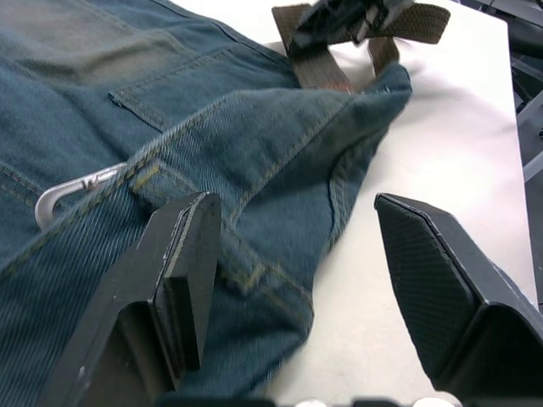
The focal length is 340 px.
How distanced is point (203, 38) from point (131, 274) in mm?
283

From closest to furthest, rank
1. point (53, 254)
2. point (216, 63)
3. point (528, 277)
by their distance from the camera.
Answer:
1. point (53, 254)
2. point (528, 277)
3. point (216, 63)

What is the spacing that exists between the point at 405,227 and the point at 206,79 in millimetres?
213

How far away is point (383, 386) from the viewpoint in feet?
0.415

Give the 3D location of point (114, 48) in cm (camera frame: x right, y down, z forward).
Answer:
(-11.4, -11.4, 24.8)

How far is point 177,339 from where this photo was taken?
64mm

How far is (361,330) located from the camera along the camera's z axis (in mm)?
137

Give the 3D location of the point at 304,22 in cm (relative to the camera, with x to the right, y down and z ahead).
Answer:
(2.9, -14.4, 26.7)

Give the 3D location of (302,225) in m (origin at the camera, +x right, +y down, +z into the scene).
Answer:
(0.016, 0.011, 0.157)

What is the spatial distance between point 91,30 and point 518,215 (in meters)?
0.346

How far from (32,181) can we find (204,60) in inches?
7.07

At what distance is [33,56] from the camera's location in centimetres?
21.1

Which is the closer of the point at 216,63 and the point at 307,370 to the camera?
the point at 307,370

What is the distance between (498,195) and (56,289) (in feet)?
0.864

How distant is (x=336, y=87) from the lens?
0.842ft

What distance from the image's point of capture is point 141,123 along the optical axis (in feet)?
0.633

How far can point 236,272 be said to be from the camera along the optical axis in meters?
0.119

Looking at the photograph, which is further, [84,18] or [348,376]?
[84,18]

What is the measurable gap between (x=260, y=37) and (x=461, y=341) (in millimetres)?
317

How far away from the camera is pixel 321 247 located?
153 mm

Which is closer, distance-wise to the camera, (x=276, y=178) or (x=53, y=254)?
(x=53, y=254)

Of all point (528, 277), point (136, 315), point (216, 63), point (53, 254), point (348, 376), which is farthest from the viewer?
point (216, 63)

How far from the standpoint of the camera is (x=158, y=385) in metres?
0.064
